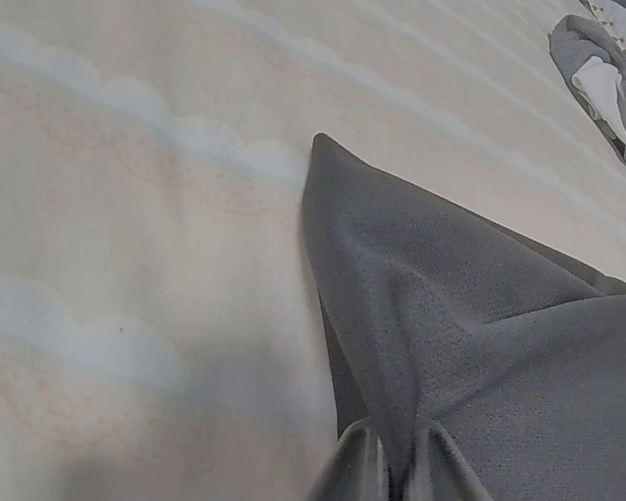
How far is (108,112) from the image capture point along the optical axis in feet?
0.386

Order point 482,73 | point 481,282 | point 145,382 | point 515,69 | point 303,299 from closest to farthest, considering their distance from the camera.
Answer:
point 145,382 < point 303,299 < point 481,282 < point 482,73 < point 515,69

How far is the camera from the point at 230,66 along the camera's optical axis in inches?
5.79

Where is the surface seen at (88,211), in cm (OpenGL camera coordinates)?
(-6.5, 1.1, -10.3)

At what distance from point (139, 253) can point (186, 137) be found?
0.045 meters

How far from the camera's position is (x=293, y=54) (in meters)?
0.165

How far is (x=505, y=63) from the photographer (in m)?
0.273

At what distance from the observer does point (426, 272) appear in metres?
0.133

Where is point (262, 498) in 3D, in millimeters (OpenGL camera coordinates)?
(-16, -65, -90)

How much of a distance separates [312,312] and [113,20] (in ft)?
0.458

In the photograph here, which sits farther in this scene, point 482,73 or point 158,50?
point 482,73

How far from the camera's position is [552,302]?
15.3cm

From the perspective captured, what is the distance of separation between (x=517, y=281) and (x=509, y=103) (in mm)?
166

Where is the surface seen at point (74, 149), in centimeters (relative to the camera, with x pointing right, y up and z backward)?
(-7.6, 3.0, -10.8)

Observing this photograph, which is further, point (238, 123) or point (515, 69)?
point (515, 69)

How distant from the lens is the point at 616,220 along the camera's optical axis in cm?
25.1

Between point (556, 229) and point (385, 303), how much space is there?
153 millimetres

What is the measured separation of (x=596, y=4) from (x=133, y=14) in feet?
4.597

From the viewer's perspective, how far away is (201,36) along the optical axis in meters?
0.147

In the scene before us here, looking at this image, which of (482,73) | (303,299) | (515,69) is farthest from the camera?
(515,69)

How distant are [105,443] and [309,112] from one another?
135 mm

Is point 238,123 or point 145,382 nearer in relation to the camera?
point 145,382

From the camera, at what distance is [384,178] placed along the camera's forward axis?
14.5 cm
